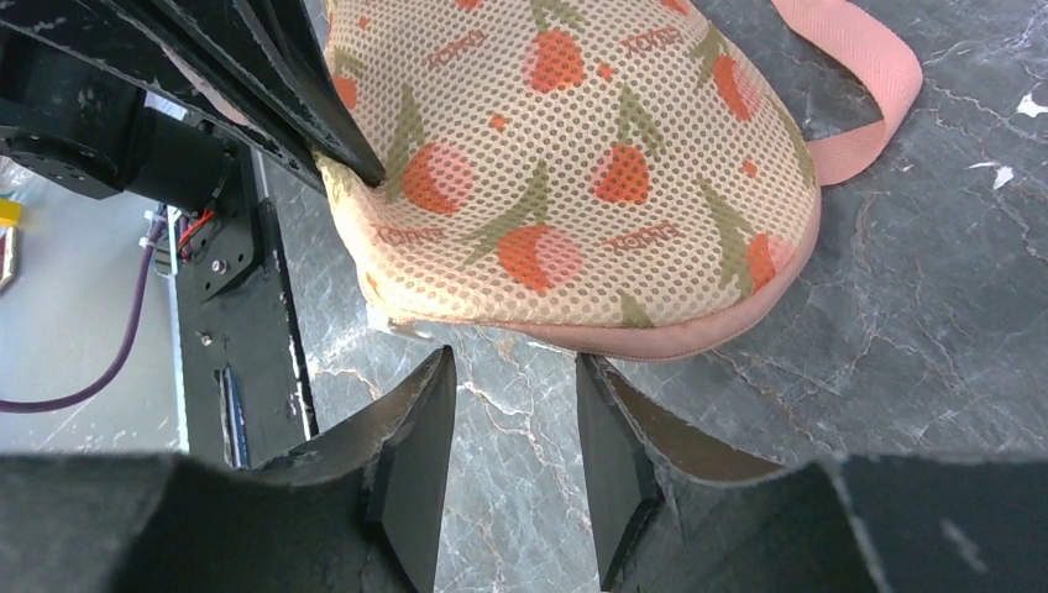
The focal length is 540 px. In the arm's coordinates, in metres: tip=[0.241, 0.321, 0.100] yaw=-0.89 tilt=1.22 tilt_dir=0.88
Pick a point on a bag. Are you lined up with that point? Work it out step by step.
Bag: at (587, 216)
Spot straight below the gripper: (622, 389)
Offset right in the picture ≈ 0.021 m (measured parallel to the ground, though from here the point appears left of the landing spot)
Offset up in the picture ≈ 0.039 m
Picture right, in the arm's axes = (cos(yaw), sin(yaw)) = (cos(-0.89), sin(-0.89)) = (0.629, -0.777)
Picture up, in the arm's axes = (-sin(yaw), cos(yaw)) = (0.777, 0.629)
Move = offset right × picture right + offset up × picture up = 0.021 × (0.629, -0.777) + 0.039 × (0.777, 0.629) = (0.044, 0.008) m
Target = tip + move = (0.241, 0.321) + (0.044, 0.008) = (0.285, 0.329) m
Length of the move = √(0.044² + 0.008²) = 0.045 m
Lined up (within 0.02 m)? 0.045 ≥ 0.02, so no
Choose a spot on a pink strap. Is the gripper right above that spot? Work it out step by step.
Pink strap: at (831, 24)
Spot straight below the gripper: (622, 389)
Offset right in the picture ≈ 0.098 m
Offset up in the picture ≈ 0.138 m
Picture right, in the arm's axes = (cos(yaw), sin(yaw)) = (cos(-0.89), sin(-0.89)) = (0.629, -0.777)
Picture up, in the arm's axes = (-sin(yaw), cos(yaw)) = (0.777, 0.629)
Move = offset right × picture right + offset up × picture up = 0.098 × (0.629, -0.777) + 0.138 × (0.777, 0.629) = (0.169, 0.011) m
Target = tip + move = (0.241, 0.321) + (0.169, 0.011) = (0.410, 0.332) m
Length of the move = √(0.169² + 0.011²) = 0.169 m
Lined up (within 0.02 m)? 0.169 ≥ 0.02, so no
